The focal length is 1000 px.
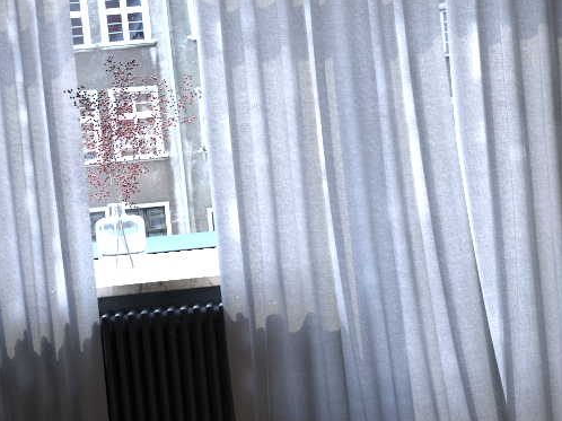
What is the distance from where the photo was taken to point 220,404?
11.9 ft

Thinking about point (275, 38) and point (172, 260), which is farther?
point (172, 260)

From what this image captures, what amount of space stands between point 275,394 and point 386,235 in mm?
695

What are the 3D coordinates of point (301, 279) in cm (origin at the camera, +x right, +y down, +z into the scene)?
(8, 24, 356)

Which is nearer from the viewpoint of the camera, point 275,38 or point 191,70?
point 275,38

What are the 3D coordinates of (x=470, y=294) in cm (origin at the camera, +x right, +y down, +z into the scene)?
(67, 30, 353)

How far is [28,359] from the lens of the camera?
11.8 ft

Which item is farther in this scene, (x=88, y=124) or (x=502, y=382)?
(x=88, y=124)

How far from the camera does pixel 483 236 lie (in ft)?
11.7

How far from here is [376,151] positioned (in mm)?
3480

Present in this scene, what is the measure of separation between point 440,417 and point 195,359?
3.04ft

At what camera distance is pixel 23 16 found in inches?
136

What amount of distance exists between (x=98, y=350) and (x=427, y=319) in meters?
1.16

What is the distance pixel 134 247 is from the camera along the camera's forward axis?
372cm

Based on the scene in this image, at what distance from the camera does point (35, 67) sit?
11.5 ft

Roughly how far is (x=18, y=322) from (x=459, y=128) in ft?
5.56

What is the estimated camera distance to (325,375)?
3.57 metres

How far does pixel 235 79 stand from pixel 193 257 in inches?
31.6

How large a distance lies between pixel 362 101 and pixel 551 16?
741 millimetres

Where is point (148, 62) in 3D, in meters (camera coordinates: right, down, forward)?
(-0.51, -0.57, 3.89)

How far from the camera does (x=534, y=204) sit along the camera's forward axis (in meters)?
3.52
